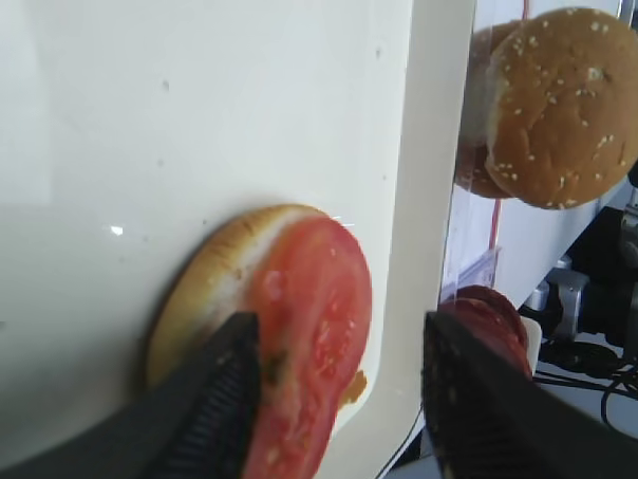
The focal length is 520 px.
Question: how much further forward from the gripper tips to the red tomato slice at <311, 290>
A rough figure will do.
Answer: The forward offset of the red tomato slice at <311, 290> from the gripper's fingertips along the gripper's pointing direction is 3cm.

